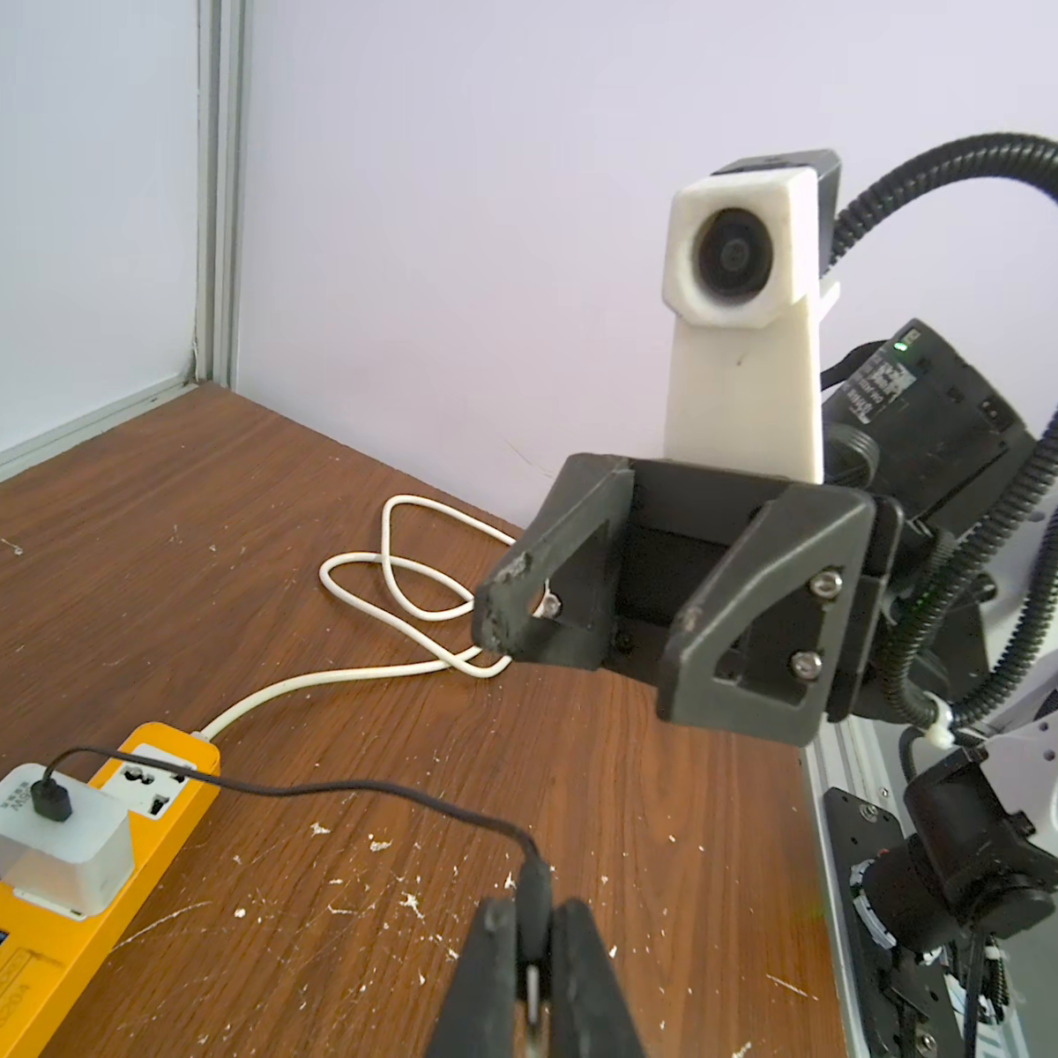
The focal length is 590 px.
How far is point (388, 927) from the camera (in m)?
0.33
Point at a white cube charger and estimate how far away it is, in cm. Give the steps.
Location: (68, 861)
Opposite edges: (28, 894), (80, 781)
Size in pixels = √((80 - 28)² + (894 - 781)²) = 124 px
True size ≈ 5.3 cm
Distance from the camera = focal length × true size / size in pixels = 590 × 5.3 / 124 = 25.2 cm
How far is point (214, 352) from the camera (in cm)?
64.2
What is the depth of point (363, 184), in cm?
53.7
